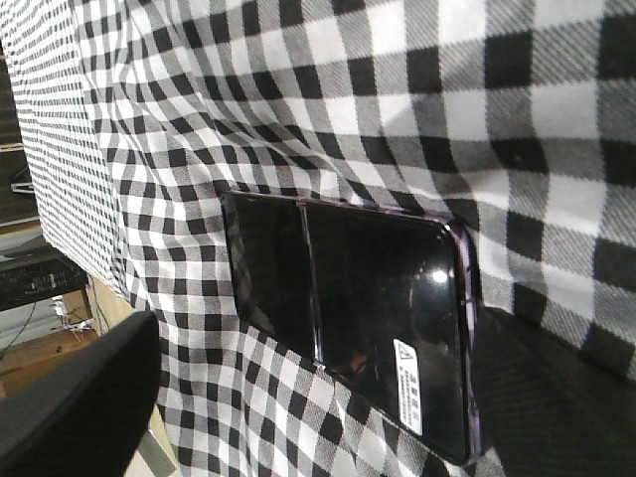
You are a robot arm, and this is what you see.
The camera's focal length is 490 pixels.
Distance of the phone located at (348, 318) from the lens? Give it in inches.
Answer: 7.0 inches
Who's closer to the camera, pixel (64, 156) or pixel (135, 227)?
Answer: pixel (135, 227)
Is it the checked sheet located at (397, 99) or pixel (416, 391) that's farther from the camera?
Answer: pixel (416, 391)
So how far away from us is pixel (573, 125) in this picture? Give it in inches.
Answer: 3.3 inches
